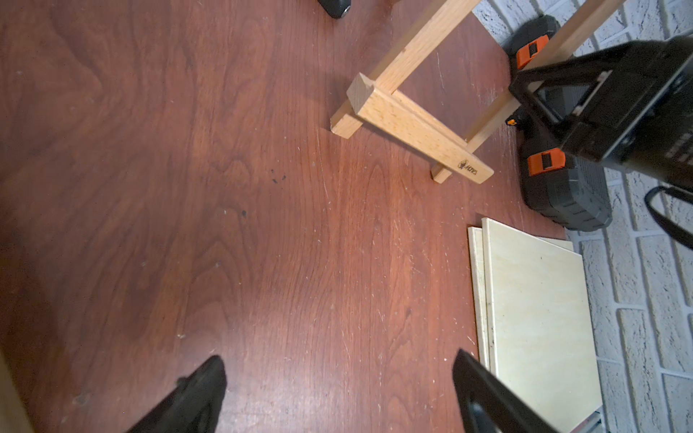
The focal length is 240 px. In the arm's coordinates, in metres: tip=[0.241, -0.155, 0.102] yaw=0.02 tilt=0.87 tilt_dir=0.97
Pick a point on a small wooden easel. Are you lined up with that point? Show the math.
Small wooden easel: at (376, 104)
Going straight down, the gripper lands at: (266, 324)
Gap right in the image ≈ 0.062 m
Gap up in the image ≈ 0.157 m
Image right, in the arm's axes = (cos(yaw), sin(yaw)) = (cos(0.02), sin(0.02)) = (1.000, 0.020)
Image up, in the arm's axes = (-sin(yaw), cos(yaw)) = (-0.020, 1.000)
Move = gap right × image right + gap up × image up = 0.062 × (1.000, 0.020) + 0.157 × (-0.020, 1.000) = (0.059, 0.158) m
Goal = tip + move = (0.241, -0.155) + (0.059, 0.158) = (0.300, 0.003) m
Distance to move = √(0.059² + 0.158²) = 0.169 m
Lined up (within 0.02 m)? 0.169 ≥ 0.02, so no
